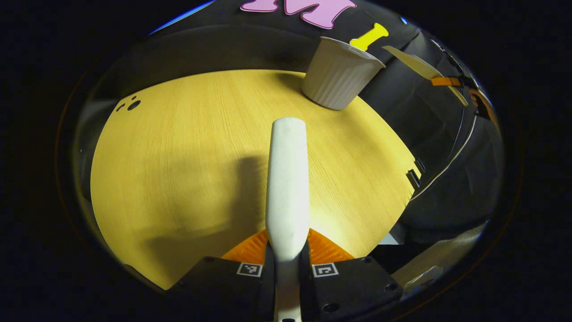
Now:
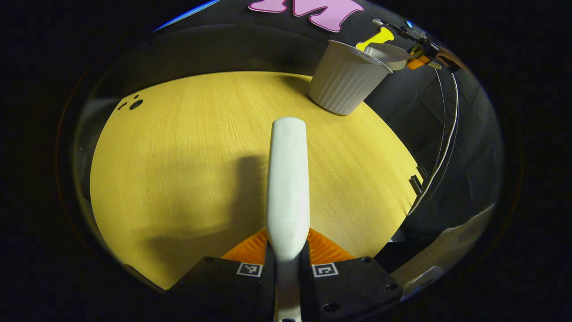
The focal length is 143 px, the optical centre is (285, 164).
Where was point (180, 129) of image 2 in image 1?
[176, 129]
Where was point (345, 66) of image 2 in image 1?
[338, 62]
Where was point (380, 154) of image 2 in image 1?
[377, 149]
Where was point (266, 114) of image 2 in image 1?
[260, 111]
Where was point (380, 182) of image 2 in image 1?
[377, 176]
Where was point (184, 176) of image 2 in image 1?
[181, 174]
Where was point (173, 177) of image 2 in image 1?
[170, 175]
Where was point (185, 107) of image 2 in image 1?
[181, 107]
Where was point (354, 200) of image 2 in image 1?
[349, 194]
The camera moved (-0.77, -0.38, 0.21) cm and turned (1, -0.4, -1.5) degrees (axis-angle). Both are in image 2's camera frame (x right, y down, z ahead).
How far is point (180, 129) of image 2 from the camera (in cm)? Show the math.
Same point in image 1: (176, 129)
Lens distortion: too large to triangulate
Depth ≈ 20.1 cm
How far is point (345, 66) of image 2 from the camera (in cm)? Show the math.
Same point in image 1: (338, 62)
Lens distortion: too large to triangulate
Depth ≈ 22.1 cm
